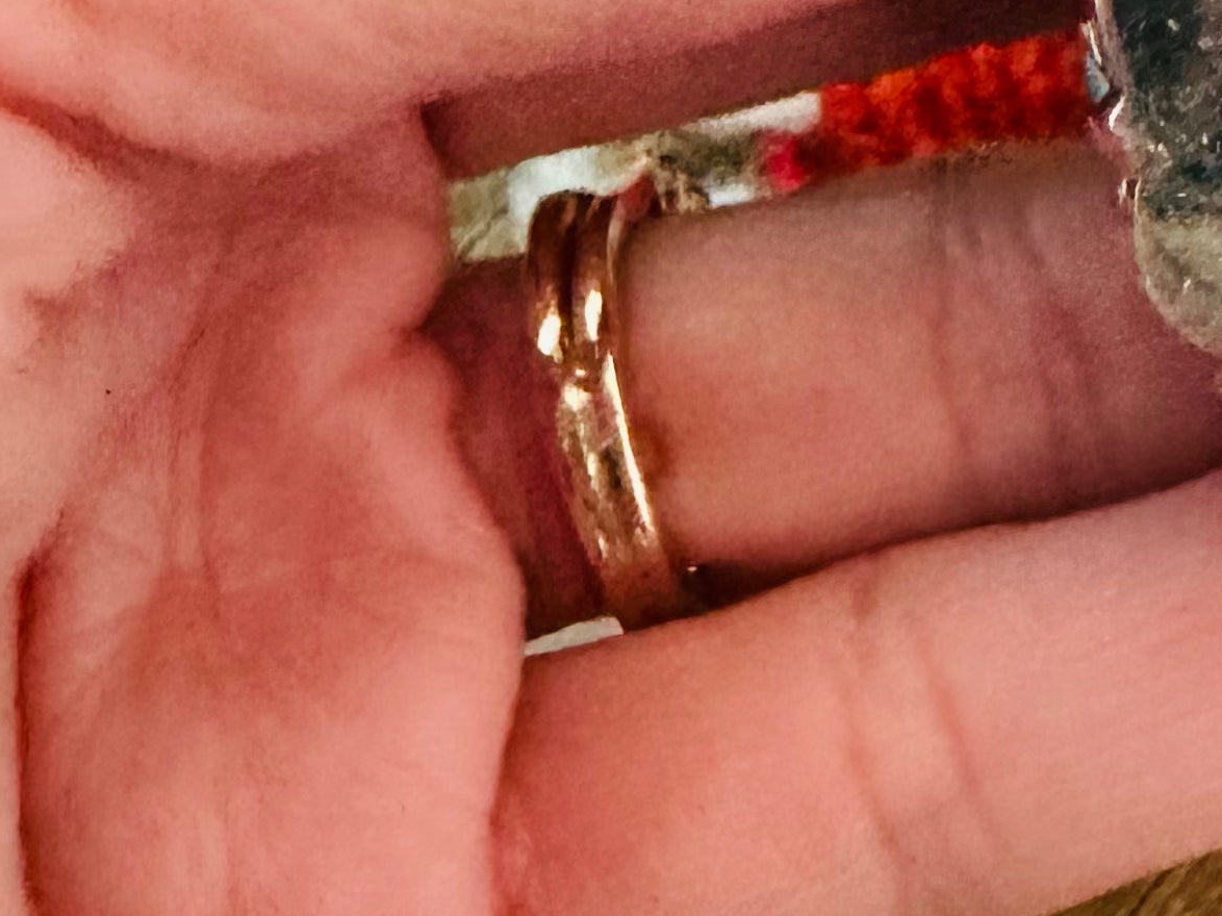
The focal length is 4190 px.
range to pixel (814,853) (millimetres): 170
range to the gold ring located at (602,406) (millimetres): 173
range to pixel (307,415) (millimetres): 168
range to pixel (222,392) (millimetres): 167
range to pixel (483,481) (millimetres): 175
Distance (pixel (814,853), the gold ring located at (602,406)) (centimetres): 2.0
